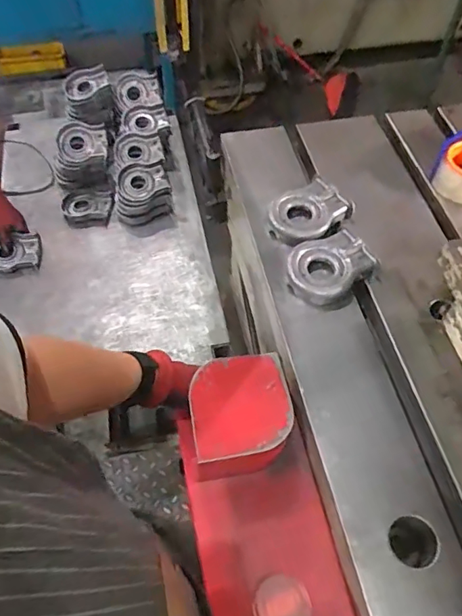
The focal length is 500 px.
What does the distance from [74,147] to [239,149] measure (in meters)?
0.57

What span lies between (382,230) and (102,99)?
929mm

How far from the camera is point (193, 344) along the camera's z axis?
109.4 centimetres

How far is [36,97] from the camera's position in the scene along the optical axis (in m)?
2.40

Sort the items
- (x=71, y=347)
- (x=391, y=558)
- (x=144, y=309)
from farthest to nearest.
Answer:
(x=144, y=309) > (x=391, y=558) > (x=71, y=347)

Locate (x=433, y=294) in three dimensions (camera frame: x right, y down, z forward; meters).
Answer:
(0.288, -0.019, 0.715)

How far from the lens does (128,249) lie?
1234 millimetres

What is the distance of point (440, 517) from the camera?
558 millimetres

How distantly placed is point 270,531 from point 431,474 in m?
0.20

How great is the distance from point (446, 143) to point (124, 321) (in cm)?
71.7

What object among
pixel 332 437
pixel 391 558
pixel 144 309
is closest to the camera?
pixel 391 558

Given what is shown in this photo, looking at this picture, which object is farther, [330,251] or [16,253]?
[16,253]

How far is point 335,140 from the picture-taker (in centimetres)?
100.4

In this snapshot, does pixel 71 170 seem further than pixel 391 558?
Yes

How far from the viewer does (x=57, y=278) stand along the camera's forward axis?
1167 millimetres

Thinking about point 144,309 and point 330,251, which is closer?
point 330,251

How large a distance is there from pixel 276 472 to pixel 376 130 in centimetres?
71.7

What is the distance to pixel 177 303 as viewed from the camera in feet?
3.73

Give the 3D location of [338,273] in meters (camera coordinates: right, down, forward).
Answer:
(0.152, -0.049, 0.710)

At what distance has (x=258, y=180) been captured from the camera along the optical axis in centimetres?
92.0

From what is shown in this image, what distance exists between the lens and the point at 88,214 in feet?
4.22

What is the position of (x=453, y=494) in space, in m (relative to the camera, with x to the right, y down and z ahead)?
(0.250, 0.210, 0.567)

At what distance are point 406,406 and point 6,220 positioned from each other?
98.8 cm
